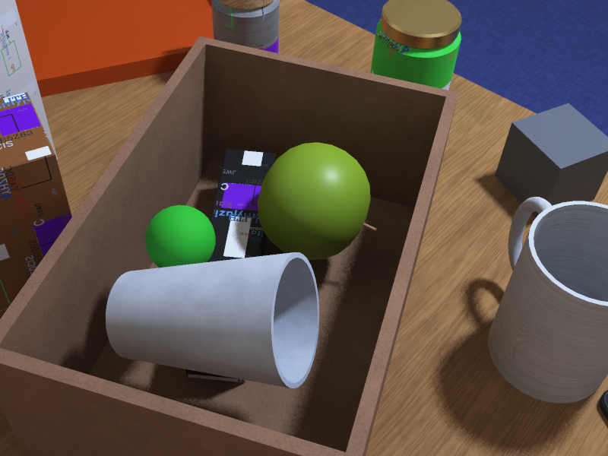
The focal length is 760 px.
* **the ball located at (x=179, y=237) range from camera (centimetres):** 44.5
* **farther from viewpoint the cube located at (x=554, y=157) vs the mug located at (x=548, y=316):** cube
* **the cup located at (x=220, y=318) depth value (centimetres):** 39.5
